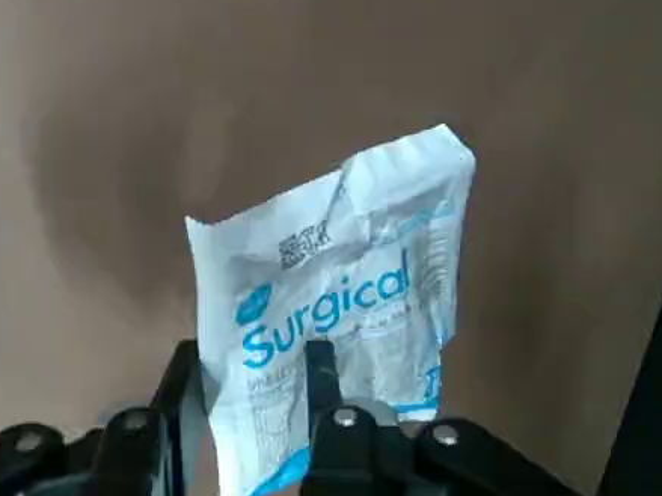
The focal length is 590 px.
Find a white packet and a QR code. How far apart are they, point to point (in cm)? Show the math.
White packet: pixel (346, 258), depth ≈ 14.4 cm
QR code: pixel (299, 246), depth ≈ 13.6 cm
Difference in the image plane ≈ 1.2 cm
Depth difference = 14.4 - 13.6 = 0.8 cm
Total distance = √(difference in the image plane² + depth difference²) = √(1.2² + 0.8²) = 1.4 cm
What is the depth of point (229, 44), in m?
0.142
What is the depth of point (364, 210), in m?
0.141
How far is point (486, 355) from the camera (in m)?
0.259
